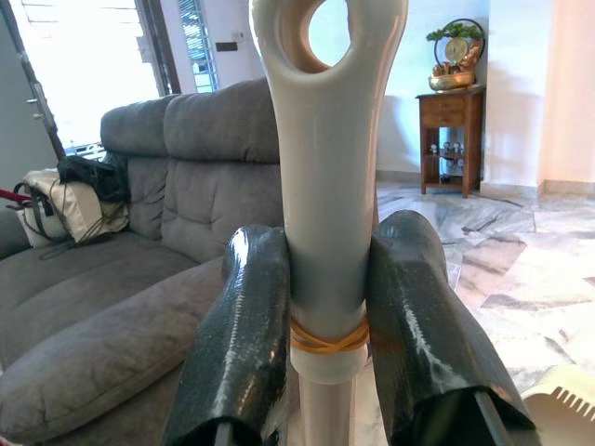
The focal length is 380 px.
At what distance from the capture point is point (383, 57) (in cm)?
6.8

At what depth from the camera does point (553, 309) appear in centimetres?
133.3

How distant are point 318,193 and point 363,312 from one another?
0.118 feet

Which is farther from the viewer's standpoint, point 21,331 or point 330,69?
point 21,331

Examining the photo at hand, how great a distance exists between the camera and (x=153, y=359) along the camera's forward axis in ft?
2.072

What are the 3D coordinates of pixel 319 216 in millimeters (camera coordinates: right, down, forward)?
(4, -2, 80)

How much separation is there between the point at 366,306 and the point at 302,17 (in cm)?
6.2

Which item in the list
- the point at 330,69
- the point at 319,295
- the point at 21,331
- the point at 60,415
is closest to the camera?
the point at 330,69

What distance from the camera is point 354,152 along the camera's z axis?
0.074m

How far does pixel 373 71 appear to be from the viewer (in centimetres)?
6.8

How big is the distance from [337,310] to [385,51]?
0.059 metres

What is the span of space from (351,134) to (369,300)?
3.7 centimetres

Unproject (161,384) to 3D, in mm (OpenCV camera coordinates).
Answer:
(-238, 275, 646)

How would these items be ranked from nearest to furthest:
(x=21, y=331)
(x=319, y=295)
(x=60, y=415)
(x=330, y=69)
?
(x=330, y=69), (x=319, y=295), (x=60, y=415), (x=21, y=331)

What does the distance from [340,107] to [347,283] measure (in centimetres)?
4.2

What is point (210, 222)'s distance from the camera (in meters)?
1.086

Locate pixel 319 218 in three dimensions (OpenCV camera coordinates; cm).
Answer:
(0.4, -0.1, 8.0)

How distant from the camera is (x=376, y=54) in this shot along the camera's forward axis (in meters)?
0.066

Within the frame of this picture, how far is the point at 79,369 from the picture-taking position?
1.928 ft

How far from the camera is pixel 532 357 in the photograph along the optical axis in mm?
1153

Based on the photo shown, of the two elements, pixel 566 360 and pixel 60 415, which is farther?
pixel 566 360

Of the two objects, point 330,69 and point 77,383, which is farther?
point 77,383

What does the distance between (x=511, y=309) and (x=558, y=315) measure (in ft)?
0.462
